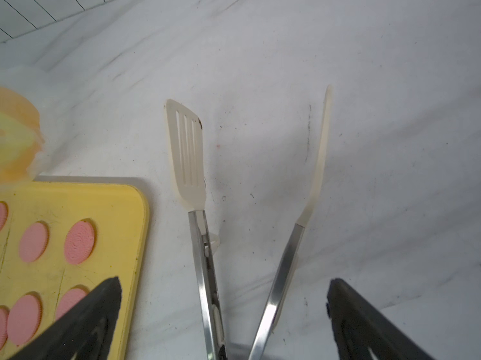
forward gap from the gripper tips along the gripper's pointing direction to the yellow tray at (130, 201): 13.5 centimeters
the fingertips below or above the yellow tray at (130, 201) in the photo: below
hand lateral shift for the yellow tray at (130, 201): left: 10.5 centimeters
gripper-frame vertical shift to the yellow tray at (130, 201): down: 5.0 centimeters
